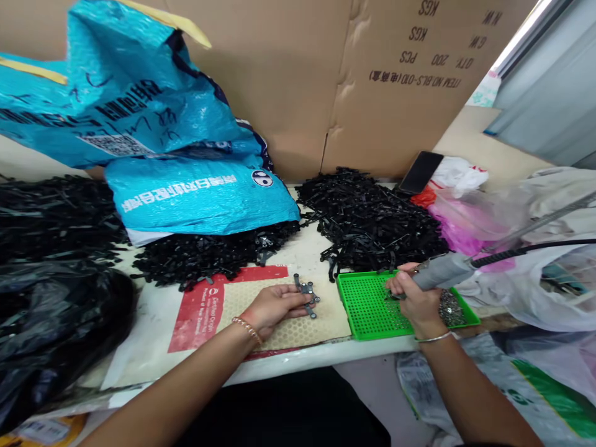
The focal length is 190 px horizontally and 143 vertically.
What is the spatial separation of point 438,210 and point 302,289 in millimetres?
431

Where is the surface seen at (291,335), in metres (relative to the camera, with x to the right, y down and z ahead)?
(-0.010, 0.253, 0.338)

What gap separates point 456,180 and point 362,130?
33.1cm

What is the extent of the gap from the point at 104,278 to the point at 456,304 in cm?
63.2

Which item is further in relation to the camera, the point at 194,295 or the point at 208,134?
the point at 194,295

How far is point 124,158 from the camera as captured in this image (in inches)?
15.26

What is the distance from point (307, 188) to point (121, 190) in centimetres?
44.0

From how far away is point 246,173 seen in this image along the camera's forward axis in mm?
427

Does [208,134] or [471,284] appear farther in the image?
[471,284]

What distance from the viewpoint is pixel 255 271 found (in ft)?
1.476

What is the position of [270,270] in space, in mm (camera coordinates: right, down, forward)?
(-62, 142, 451)

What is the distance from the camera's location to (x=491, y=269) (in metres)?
0.414

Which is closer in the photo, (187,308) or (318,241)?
(187,308)

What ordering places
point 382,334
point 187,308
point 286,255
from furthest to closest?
point 286,255 → point 187,308 → point 382,334

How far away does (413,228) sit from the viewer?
1.466 feet

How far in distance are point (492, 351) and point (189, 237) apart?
999 mm

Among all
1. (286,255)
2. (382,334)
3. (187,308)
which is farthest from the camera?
(286,255)

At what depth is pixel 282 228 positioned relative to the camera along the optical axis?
0.468 metres

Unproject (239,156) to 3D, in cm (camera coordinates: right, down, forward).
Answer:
(-13.9, -21.1, 47.2)

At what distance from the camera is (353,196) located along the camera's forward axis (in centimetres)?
50.7

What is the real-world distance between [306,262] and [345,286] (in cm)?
11.1

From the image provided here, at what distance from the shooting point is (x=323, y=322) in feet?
1.155

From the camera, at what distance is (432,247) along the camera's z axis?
45.9cm
